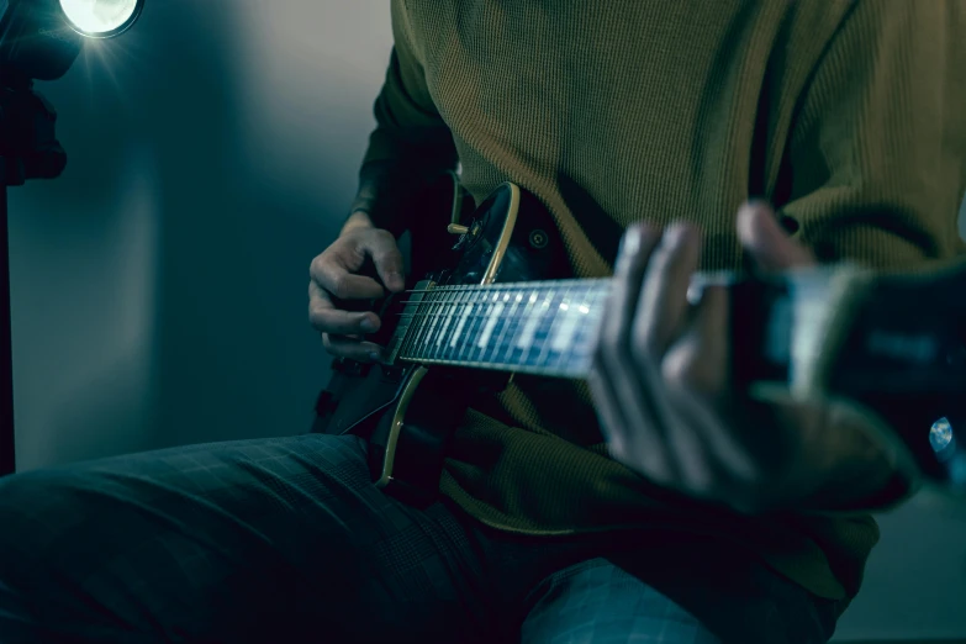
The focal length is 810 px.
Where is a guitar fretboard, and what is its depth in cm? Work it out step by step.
Location: (503, 326)
Endpoints: (397, 331), (597, 323)
Size in pixels = sqrt((597 - 397)^2 + (331 - 323)^2) = 200 px
Physical size: about 14.1 cm
Distance = focal length * physical size / size in pixels = 810 * 14.1 / 200 = 57.1 cm
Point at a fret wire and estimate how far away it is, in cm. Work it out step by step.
Location: (576, 323)
Endpoints: (566, 363), (584, 290)
Size in pixels = sqrt((584 - 566)^2 + (363 - 290)^2) = 75 px
Physical size: about 4.6 cm
Distance = focal length * physical size / size in pixels = 810 * 4.6 / 75 = 49.7 cm
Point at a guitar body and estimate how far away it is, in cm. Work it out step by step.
Location: (437, 391)
Endpoints: (370, 470), (518, 189)
Size in pixels = sqrt((518 - 370)^2 + (470 - 189)^2) = 318 px
Physical size: about 28.8 cm
Distance = focal length * physical size / size in pixels = 810 * 28.8 / 318 = 73.4 cm
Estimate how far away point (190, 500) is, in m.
0.675
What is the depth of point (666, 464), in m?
0.477
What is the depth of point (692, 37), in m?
0.681
